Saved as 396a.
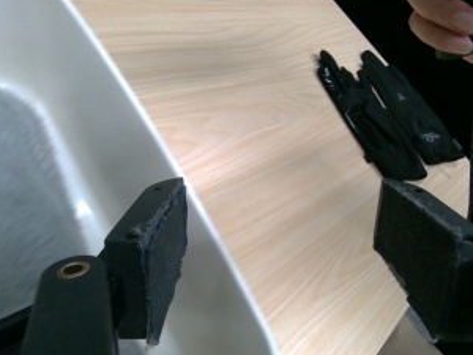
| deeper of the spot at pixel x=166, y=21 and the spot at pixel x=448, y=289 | the spot at pixel x=166, y=21 |
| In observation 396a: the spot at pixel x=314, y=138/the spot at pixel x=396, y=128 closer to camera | the spot at pixel x=314, y=138 |
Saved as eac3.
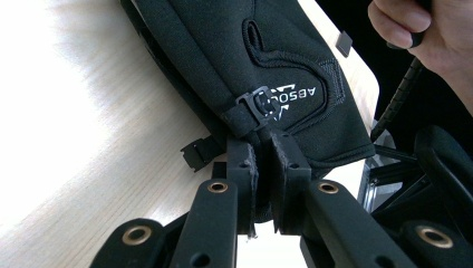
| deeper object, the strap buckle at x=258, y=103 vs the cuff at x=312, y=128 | the cuff |
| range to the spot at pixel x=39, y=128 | 11.3 cm |
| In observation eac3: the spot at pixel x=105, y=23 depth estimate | 14.8 cm |
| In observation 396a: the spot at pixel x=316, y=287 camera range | 28.9 cm |
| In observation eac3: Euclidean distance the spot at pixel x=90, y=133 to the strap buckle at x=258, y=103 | 8.8 cm |
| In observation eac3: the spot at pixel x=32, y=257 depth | 9.8 cm |
